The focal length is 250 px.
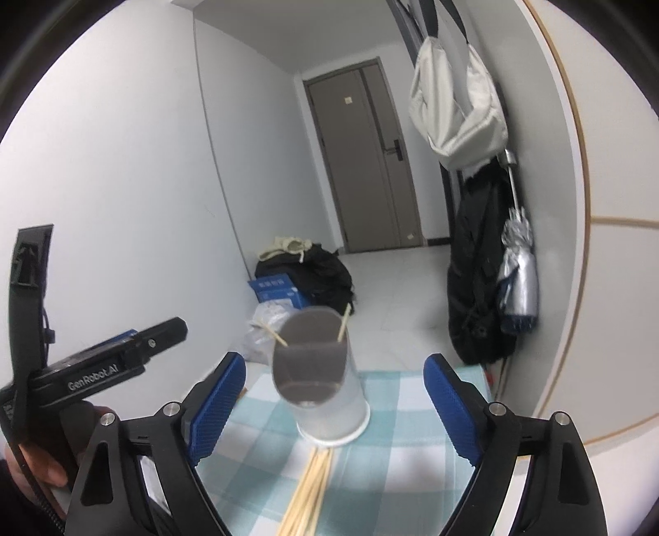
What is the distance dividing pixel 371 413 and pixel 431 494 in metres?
0.172

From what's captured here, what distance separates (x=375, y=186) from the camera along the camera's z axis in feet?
7.868

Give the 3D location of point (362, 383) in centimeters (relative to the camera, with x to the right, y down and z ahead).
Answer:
(4.9, 17.7, 43.5)

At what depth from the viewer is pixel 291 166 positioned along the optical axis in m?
2.013

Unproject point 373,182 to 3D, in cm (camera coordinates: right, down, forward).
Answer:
(38.1, -103.1, 238.4)

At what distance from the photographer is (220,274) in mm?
1282

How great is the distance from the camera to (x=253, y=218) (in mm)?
1559

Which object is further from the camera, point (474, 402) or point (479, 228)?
point (479, 228)

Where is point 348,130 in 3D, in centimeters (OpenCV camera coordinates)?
(12.5, -155.6, 221.6)

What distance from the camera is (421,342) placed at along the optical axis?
1.141 m

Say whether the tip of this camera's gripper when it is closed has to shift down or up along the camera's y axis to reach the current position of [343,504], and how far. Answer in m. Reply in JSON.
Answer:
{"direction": "down", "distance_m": 0.231}

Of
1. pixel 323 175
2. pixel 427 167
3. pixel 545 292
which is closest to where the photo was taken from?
pixel 545 292

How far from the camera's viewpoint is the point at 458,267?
467 millimetres

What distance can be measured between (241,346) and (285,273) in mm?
473

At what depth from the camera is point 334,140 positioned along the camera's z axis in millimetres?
2311

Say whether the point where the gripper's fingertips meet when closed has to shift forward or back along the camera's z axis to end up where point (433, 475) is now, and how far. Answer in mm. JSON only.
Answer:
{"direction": "forward", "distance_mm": 105}

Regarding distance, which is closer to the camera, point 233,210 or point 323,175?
point 233,210

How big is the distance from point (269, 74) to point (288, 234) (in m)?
1.573

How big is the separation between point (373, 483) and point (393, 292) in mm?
1518

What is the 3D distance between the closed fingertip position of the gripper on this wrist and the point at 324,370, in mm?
216

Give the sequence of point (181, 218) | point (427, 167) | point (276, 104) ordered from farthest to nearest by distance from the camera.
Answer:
point (427, 167) > point (276, 104) > point (181, 218)

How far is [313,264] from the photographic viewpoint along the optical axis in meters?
1.454

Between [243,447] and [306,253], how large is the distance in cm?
121.9

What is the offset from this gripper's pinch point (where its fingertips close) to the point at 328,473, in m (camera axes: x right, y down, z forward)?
(-0.012, 0.217, 0.146)

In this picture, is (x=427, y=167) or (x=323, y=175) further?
(x=323, y=175)

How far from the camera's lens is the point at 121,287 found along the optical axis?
75.4 centimetres

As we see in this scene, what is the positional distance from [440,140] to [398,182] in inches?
81.59
